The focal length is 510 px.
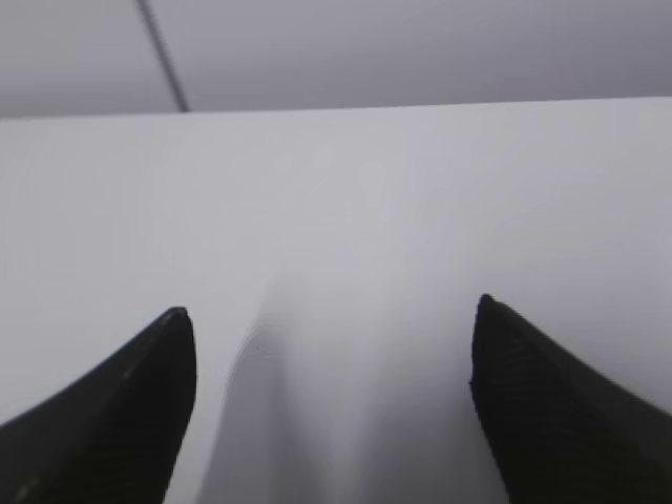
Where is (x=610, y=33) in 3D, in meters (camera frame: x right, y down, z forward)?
(0.120, -0.088, 0.230)

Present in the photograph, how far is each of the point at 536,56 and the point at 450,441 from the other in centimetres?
18.5

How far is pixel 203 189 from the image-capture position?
0.694 ft

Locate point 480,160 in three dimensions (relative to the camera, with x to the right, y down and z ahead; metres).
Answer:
(0.052, -0.027, 0.188)

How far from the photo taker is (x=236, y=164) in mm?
218

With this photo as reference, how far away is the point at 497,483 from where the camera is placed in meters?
0.118

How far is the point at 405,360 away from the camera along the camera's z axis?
0.142 m

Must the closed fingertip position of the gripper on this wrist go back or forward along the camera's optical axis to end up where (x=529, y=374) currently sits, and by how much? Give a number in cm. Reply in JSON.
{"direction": "back", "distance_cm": 3.0}

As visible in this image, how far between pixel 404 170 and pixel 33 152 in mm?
190

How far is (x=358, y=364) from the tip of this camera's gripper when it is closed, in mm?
26

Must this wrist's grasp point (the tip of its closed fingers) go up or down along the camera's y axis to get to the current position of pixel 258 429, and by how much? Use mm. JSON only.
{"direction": "down", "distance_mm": 27}

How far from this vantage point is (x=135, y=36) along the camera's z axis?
0.236 m

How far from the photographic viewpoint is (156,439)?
3.86 inches

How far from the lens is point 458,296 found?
15.2 centimetres

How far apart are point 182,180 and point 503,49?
0.154m

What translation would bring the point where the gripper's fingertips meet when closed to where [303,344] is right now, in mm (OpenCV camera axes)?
(-9, 8, 31)

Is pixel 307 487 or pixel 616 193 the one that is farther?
pixel 616 193

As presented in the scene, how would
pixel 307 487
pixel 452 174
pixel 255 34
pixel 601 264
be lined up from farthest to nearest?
1. pixel 255 34
2. pixel 452 174
3. pixel 601 264
4. pixel 307 487

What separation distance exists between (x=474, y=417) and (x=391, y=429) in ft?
0.068

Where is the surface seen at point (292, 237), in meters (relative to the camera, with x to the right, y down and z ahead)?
(-0.016, 0.002, 0.182)

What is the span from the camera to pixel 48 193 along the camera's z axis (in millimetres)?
233

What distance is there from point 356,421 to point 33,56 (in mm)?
233

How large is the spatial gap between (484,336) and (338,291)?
0.197ft

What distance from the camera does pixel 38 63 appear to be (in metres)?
0.252

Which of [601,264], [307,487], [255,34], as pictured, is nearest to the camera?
[307,487]

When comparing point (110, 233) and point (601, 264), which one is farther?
point (110, 233)
